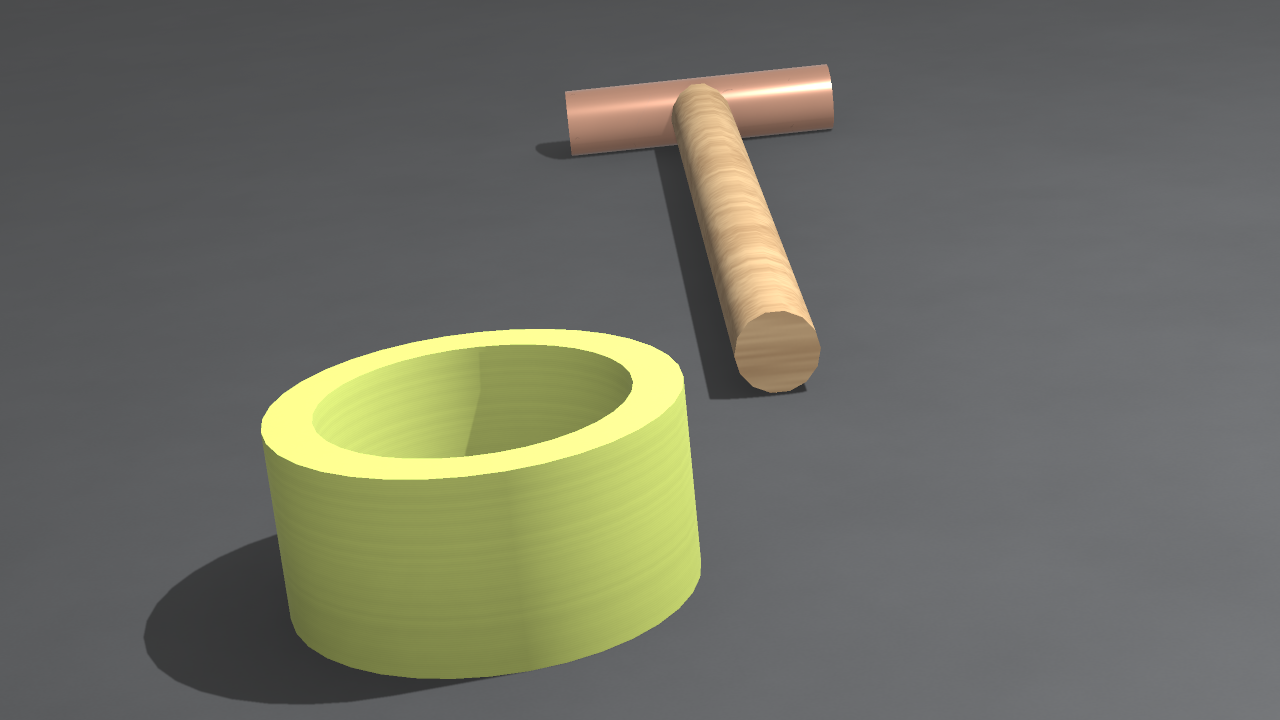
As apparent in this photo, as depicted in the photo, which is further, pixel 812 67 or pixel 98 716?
pixel 812 67

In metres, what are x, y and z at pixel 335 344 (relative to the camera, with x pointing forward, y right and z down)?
(0.743, -0.099, -0.005)

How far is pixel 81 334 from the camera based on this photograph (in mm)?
781

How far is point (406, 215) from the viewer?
0.889 metres

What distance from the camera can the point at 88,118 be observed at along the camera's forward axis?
1.124 metres

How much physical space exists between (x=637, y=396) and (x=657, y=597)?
0.047 m

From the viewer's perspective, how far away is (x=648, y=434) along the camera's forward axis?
1.674 ft

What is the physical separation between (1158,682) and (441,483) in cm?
15.7

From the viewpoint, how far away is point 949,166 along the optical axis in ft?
2.889

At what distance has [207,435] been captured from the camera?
0.672m

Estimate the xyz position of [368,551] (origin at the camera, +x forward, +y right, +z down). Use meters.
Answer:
(0.501, -0.060, 0.042)

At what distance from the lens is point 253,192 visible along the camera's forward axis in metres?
0.948

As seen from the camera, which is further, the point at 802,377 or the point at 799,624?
the point at 802,377

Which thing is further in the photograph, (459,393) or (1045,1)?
(1045,1)

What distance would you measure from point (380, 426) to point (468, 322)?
0.186m

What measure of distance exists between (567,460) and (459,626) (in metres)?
0.044

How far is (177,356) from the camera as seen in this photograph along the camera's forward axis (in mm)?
747

